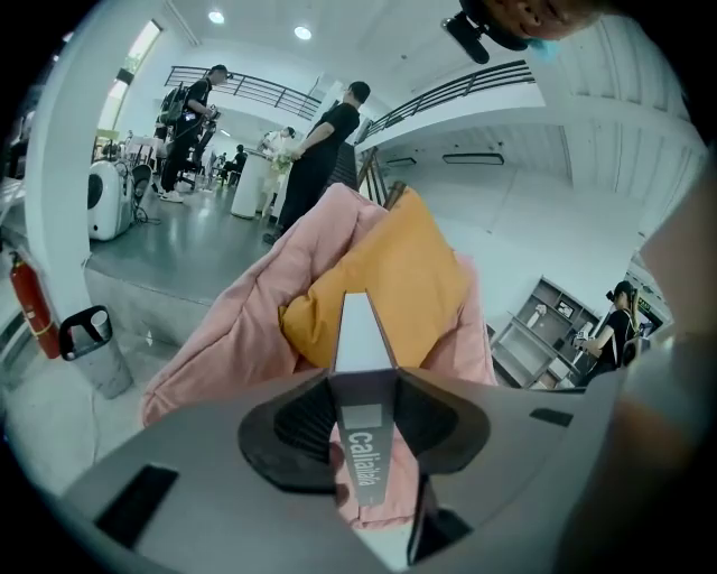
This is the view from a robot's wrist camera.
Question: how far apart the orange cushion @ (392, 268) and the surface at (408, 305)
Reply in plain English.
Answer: Close to 9.0 cm.

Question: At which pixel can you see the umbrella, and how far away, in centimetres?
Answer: I'd need a view that shows the umbrella, and this one doesn't.

